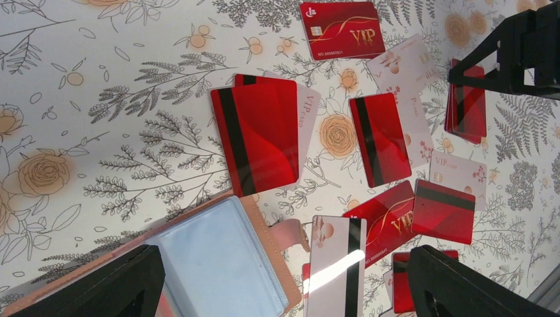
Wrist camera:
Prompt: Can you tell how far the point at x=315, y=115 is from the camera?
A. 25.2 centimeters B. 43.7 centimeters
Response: A. 25.2 centimeters

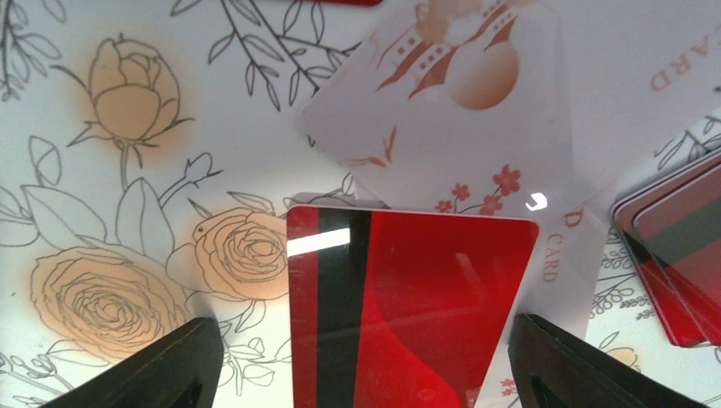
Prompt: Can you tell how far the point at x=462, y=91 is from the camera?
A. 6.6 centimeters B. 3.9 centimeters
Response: A. 6.6 centimeters

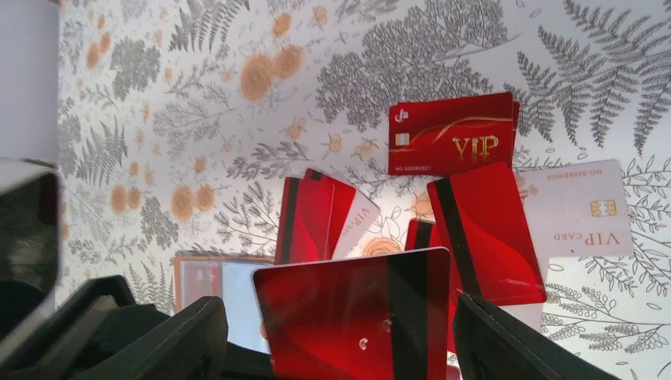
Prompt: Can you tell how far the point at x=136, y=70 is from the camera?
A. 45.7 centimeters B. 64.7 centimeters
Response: A. 45.7 centimeters

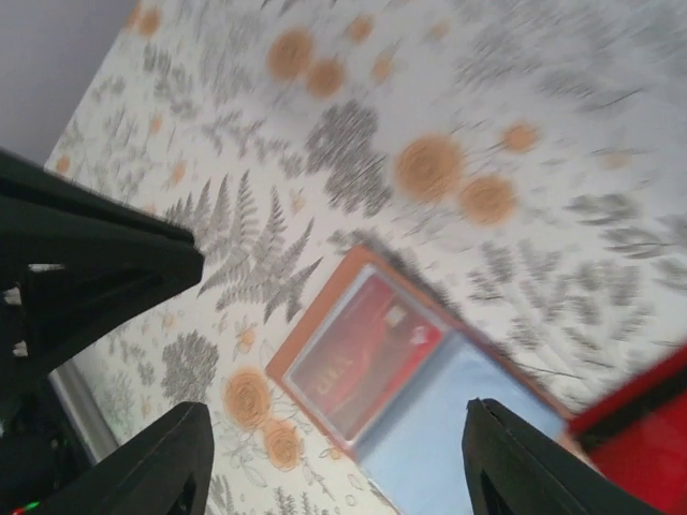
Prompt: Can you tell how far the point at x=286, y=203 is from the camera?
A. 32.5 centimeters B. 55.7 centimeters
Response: A. 32.5 centimeters

